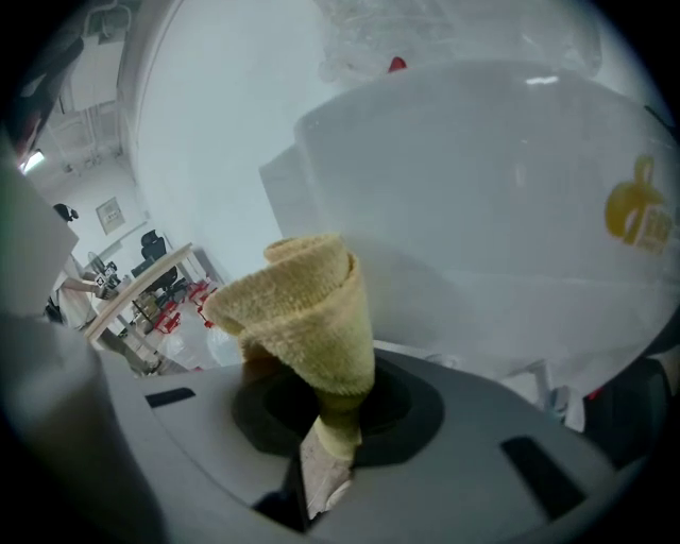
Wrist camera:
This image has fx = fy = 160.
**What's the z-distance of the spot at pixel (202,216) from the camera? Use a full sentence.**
The spot at pixel (202,216) is at a depth of 670 mm.

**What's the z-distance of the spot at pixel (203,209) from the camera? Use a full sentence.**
The spot at pixel (203,209) is at a depth of 627 mm.

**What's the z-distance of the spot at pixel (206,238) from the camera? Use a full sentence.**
The spot at pixel (206,238) is at a depth of 783 mm.

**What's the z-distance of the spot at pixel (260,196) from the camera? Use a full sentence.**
The spot at pixel (260,196) is at a depth of 420 mm.

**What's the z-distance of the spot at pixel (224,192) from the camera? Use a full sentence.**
The spot at pixel (224,192) is at a depth of 486 mm.

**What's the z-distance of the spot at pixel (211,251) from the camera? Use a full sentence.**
The spot at pixel (211,251) is at a depth of 845 mm.

